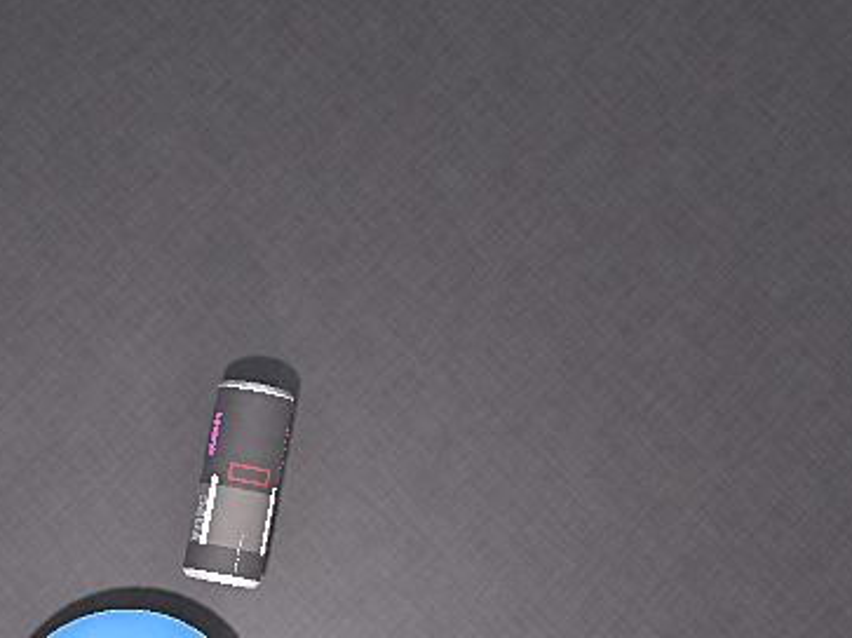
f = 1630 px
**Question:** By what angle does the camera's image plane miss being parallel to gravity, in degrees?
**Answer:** around 80 deg

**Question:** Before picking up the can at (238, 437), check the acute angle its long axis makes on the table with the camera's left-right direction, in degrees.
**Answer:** around 80 deg

